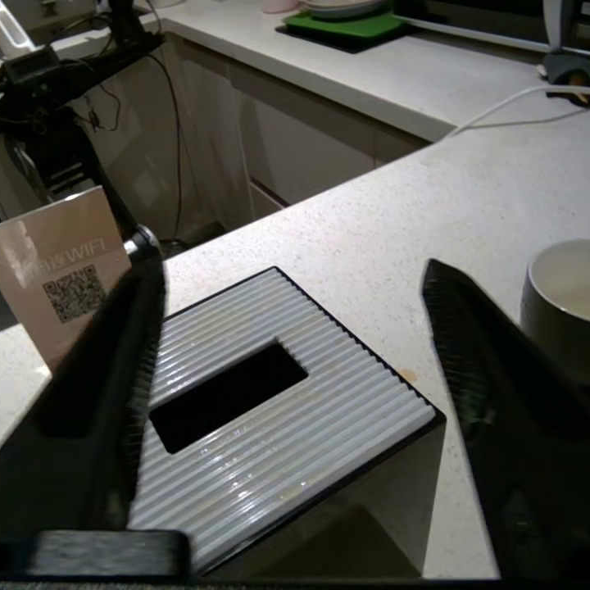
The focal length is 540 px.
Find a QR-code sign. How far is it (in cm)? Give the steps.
Position in the image: (76, 293)
Edges: (51, 304), (101, 284)
Span in pixels = sqrt((101 - 51)**2 + (304 - 284)**2) = 54 px
Real span ~ 4.3 cm
Distance from the camera = focal length * real span / span in pixels = 540 * 4.3 / 54 = 43.0 cm
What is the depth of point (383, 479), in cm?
22.0
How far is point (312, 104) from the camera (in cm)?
106.6
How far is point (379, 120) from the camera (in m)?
0.87
